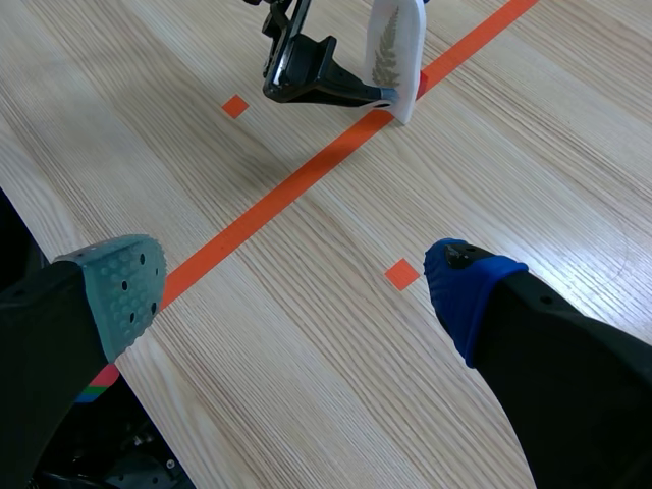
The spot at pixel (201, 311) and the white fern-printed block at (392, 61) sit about 24.2 cm from each other.
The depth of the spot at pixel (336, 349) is 29.6 cm.
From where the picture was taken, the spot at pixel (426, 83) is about 36.8 cm away.
